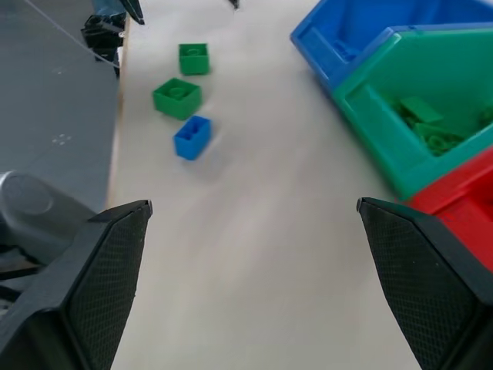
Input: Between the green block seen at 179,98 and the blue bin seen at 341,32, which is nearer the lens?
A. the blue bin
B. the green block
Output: B
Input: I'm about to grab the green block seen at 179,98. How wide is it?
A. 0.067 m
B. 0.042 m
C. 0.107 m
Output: B
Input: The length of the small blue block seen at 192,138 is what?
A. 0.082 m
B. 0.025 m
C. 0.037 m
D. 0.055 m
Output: C
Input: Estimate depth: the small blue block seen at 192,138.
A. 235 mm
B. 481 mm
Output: A
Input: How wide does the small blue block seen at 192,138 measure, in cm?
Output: 2.5 cm
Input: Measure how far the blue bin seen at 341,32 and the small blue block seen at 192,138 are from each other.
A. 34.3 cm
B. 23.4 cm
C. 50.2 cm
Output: B
